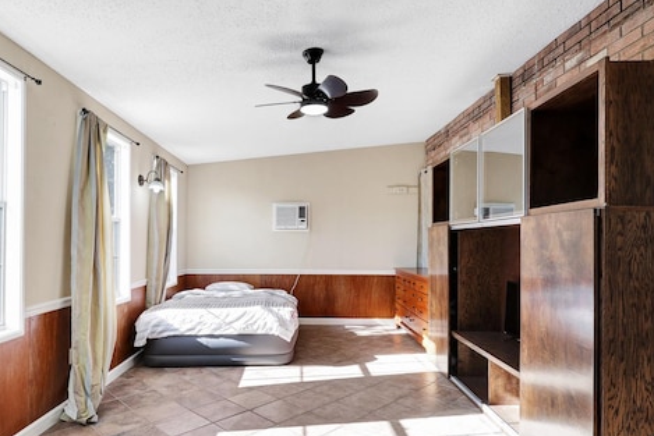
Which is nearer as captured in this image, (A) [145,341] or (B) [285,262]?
(A) [145,341]

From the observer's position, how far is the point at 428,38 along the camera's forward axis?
299 centimetres

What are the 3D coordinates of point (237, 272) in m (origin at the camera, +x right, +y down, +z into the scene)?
(-1.48, 0.89, 6.35)

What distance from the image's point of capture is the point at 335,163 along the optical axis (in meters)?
6.49

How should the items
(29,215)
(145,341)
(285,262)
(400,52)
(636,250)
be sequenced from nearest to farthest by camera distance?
1. (636,250)
2. (29,215)
3. (400,52)
4. (145,341)
5. (285,262)

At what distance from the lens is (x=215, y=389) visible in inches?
136

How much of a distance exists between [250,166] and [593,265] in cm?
520

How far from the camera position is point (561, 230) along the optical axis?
2270 mm

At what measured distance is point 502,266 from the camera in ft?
12.5

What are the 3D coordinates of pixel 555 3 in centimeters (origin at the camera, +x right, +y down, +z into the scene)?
(137, -131, 271)

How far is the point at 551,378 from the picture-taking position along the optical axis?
2303mm

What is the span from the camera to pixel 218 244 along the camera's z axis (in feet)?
20.9

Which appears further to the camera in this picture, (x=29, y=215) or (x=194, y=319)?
(x=194, y=319)

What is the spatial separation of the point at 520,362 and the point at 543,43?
7.66 feet

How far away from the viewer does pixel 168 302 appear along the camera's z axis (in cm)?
441

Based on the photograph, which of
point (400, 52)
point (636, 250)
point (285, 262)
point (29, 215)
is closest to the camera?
point (636, 250)

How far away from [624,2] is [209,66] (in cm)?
263

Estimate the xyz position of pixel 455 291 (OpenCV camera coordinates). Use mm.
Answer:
(1169, 700, 3879)

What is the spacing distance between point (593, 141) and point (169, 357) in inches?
158

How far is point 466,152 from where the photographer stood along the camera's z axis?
11.7 ft

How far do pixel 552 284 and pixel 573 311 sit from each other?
0.20m

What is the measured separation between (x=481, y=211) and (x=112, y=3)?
2805 millimetres
